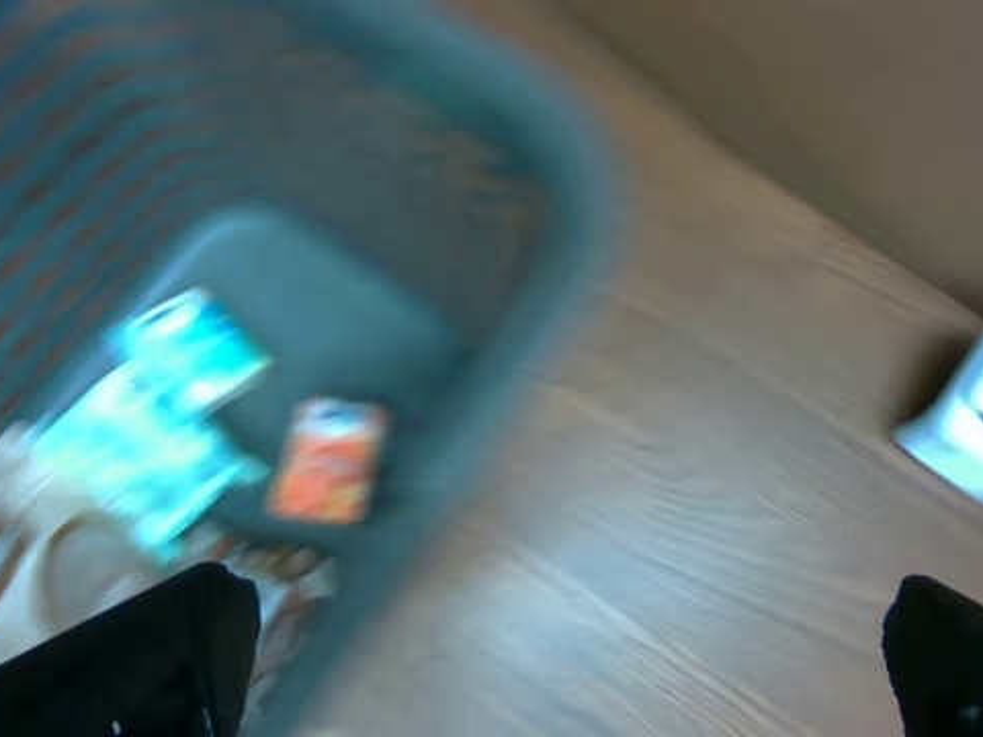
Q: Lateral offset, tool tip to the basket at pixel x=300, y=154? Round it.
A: Left 6 in
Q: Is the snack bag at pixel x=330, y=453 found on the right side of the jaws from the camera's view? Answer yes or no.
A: No
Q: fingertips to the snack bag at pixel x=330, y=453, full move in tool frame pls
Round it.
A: Left 6 in, then down 6 in, then forward 11 in
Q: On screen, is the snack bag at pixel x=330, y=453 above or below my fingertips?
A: Above
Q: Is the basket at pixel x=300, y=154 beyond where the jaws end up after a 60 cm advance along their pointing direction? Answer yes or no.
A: No
